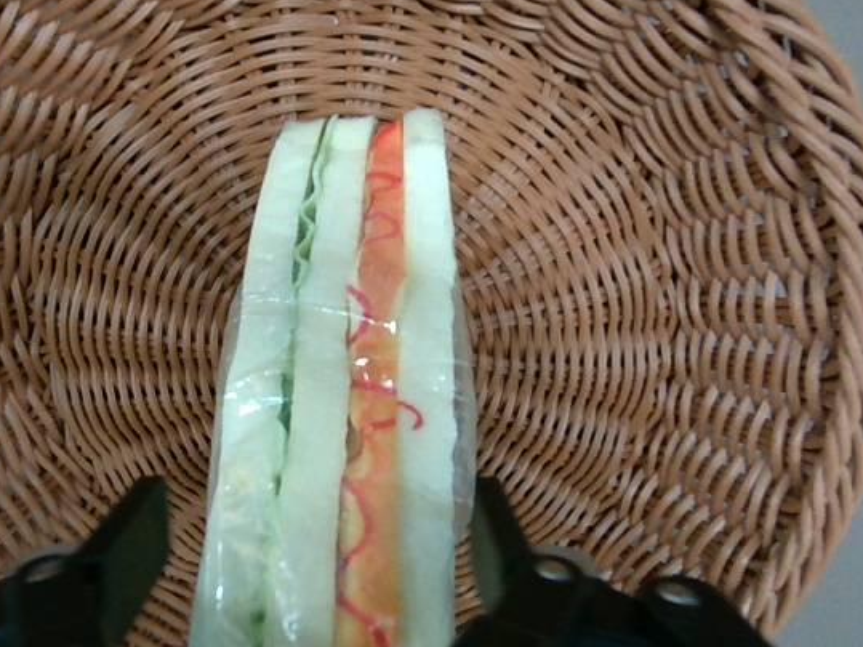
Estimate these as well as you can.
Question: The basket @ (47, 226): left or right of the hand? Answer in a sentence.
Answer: It's left for the basket @ (47, 226).

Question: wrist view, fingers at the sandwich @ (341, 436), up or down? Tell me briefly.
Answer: Direction: up.

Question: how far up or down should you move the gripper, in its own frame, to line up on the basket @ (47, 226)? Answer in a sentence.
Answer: I'd say 6.8 cm up.

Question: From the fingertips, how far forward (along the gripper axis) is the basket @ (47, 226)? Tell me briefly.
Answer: 5.6 cm forward.

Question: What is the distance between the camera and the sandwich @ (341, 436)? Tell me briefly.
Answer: 12.5 cm, roughly.

